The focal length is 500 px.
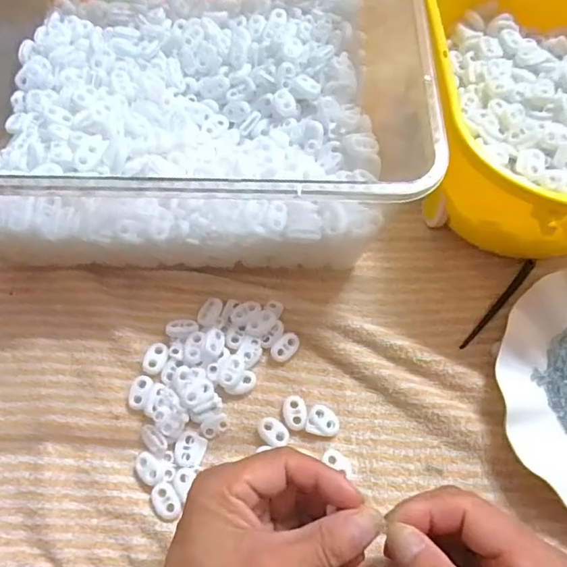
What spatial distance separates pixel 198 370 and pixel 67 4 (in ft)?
1.121

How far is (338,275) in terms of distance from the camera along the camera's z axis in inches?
14.73

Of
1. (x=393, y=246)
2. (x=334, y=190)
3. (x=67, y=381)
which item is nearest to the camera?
(x=334, y=190)

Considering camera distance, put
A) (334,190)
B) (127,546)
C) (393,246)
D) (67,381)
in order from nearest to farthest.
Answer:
(334,190)
(127,546)
(67,381)
(393,246)

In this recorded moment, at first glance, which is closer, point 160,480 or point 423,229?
point 160,480

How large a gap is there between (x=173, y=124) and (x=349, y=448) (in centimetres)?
25.8

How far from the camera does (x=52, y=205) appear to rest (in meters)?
0.323

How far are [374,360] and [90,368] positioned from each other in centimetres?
19.7

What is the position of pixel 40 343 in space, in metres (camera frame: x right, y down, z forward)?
(-0.173, 0.043, 0.357)

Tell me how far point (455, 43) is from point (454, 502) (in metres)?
0.346

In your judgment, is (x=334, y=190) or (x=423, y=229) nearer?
(x=334, y=190)

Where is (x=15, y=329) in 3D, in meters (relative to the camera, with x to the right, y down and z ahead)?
(-0.195, 0.034, 0.366)

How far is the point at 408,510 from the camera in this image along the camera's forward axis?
0.824ft

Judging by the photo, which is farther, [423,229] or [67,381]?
[423,229]

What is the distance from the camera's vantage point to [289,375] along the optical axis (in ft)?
1.144

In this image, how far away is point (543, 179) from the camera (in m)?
0.341

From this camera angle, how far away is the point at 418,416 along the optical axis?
33.7cm

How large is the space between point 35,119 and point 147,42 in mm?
111

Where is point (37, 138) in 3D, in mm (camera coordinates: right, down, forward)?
(-172, -101, 352)

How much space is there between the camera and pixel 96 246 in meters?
0.325

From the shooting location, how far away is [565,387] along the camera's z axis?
1.121 feet

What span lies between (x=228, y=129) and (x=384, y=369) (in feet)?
0.719

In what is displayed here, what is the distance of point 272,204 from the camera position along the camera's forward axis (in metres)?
0.315
